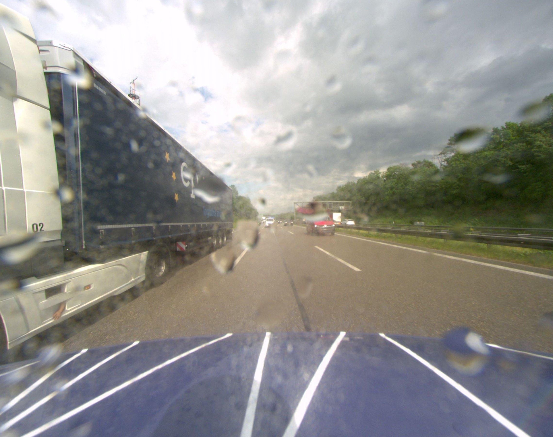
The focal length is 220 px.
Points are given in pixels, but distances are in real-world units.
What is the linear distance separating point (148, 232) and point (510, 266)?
10.2 m

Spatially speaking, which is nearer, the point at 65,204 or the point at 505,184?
the point at 65,204

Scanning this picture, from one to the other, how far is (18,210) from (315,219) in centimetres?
2153

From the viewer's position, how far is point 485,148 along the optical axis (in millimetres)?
42535

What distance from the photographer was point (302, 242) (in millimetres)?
14998

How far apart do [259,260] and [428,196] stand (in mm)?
55341

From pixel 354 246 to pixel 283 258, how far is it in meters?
5.48

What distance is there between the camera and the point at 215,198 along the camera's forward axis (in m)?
11.2

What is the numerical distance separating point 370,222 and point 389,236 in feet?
190

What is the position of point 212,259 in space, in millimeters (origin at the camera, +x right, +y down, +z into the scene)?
(-2828, 1787, 9460)

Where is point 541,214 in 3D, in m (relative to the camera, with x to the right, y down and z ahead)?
(32.95, -0.43, 28.73)

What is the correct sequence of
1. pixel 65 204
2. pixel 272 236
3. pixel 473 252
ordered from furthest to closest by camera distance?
pixel 272 236 > pixel 473 252 > pixel 65 204

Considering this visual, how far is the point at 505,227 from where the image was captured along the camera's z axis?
27164 mm

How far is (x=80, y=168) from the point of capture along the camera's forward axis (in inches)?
120

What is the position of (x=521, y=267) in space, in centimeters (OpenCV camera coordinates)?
(714, 143, 666)

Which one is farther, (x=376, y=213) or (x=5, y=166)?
(x=376, y=213)

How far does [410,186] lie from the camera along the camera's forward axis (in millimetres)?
57288

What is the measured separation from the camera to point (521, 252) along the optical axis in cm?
830

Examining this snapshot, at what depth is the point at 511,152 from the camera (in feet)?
109

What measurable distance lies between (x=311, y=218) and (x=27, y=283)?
69.9 ft

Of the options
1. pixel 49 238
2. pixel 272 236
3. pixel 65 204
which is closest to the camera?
pixel 49 238

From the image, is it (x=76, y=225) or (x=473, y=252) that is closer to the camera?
(x=76, y=225)

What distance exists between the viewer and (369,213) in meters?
80.8
